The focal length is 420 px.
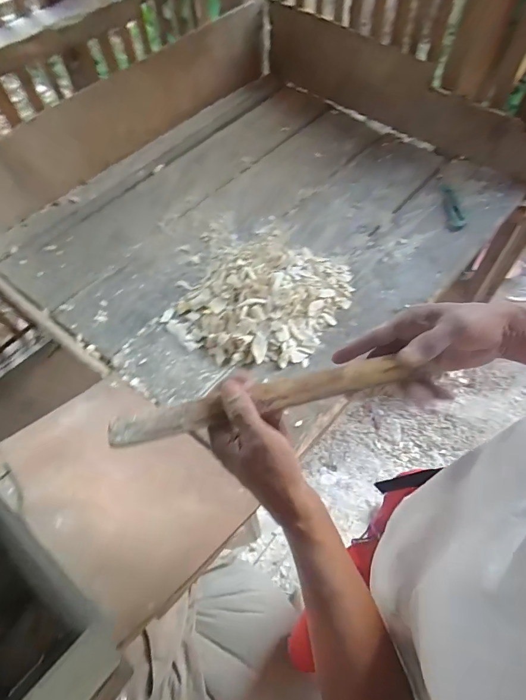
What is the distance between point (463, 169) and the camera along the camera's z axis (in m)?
0.895

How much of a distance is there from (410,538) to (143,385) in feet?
1.404

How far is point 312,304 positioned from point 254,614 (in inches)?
24.99

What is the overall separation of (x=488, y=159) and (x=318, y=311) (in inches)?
20.73

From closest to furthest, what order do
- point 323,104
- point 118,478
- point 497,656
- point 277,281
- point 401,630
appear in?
1. point 497,656
2. point 401,630
3. point 118,478
4. point 277,281
5. point 323,104

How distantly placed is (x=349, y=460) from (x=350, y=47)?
3.862ft

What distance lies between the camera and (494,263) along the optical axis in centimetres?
103.5

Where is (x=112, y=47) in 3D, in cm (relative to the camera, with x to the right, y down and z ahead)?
(-33.4, -67.2, 93.2)

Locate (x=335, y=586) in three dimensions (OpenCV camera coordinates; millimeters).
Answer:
(62, 201, 356)

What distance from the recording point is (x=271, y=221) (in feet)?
2.801

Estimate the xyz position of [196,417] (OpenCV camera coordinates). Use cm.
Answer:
(-5.9, 6.1, 37.7)

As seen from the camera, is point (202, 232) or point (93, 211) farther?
point (93, 211)

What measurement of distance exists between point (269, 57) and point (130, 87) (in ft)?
1.251

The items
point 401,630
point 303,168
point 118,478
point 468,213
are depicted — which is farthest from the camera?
point 303,168

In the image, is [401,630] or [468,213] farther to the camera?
[468,213]

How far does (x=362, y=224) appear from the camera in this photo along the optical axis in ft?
2.751

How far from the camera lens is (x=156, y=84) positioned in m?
1.045

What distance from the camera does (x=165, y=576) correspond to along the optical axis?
0.478 metres

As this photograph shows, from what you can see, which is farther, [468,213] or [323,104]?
[323,104]

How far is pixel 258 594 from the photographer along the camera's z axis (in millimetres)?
876

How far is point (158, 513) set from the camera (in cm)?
53.4

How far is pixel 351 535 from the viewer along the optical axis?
1319 mm

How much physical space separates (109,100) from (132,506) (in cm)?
96.4
